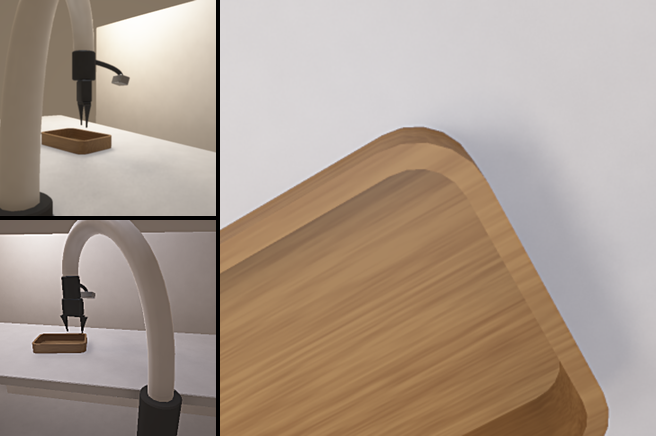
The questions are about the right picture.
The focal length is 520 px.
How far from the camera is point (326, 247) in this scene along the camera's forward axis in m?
0.180

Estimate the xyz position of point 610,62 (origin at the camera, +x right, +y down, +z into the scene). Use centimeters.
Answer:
(5.6, -5.1, 17.1)

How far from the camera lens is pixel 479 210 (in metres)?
0.147

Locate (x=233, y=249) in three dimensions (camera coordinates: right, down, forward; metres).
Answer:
(-0.058, 0.009, 0.146)

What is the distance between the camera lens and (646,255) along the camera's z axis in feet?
0.631

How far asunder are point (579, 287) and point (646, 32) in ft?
0.298

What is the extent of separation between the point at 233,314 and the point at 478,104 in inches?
4.49

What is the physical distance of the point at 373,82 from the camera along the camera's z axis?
0.551 feet

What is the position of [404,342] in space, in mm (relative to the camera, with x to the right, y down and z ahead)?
(-13, 46, 193)

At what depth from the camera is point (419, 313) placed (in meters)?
0.190

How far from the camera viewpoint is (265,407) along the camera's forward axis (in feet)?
0.650

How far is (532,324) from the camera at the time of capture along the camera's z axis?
19.4 centimetres

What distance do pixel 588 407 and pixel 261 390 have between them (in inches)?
4.68

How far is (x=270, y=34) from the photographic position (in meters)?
0.162

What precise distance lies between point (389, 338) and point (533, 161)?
83mm

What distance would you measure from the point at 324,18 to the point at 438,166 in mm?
63

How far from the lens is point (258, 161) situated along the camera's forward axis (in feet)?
0.569
